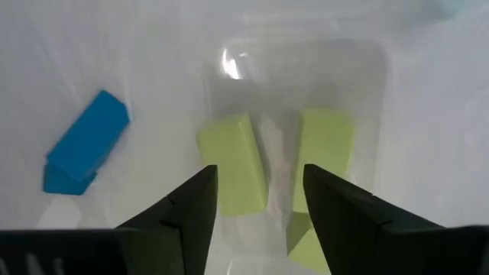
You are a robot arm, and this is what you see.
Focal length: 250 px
From the look of it, the yellow-green block at (226,141) is 151mm from the camera.
From the lens, the dark blue block at (79,153) is about 183mm away.
Measured end to end, the dark blue block at (79,153) is approximately 66mm.
